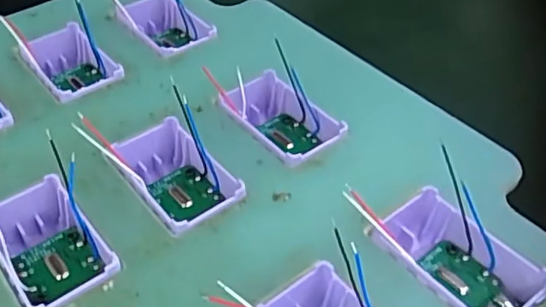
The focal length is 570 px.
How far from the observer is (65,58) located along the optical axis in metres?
0.174

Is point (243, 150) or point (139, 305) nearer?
point (139, 305)

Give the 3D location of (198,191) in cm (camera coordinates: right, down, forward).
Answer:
(-1.8, 0.9, 13.8)

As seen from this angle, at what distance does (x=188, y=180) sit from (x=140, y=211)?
0.82 inches

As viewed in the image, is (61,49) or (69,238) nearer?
(69,238)

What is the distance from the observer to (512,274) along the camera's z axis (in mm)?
119

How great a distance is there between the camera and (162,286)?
110mm

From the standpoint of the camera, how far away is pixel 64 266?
0.122m

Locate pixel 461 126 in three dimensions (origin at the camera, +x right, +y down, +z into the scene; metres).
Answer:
(0.047, -0.007, 0.146)

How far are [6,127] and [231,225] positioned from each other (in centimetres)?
6.5

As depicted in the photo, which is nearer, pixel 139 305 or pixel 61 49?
pixel 139 305

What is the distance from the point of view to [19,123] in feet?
0.466

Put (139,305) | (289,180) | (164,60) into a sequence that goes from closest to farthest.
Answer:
(139,305), (289,180), (164,60)

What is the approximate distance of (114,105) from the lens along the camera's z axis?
0.492 ft

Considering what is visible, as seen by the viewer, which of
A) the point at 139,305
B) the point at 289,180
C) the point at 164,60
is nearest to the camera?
the point at 139,305

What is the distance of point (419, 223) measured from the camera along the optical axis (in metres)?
0.135

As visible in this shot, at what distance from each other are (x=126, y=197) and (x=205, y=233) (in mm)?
20

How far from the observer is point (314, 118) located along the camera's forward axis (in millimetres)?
150

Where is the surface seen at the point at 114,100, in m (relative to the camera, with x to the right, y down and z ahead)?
(-0.042, -0.014, 0.151)

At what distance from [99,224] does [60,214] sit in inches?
0.69

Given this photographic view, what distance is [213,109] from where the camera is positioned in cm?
14.9

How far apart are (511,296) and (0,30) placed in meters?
0.152

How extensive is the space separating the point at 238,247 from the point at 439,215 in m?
0.046
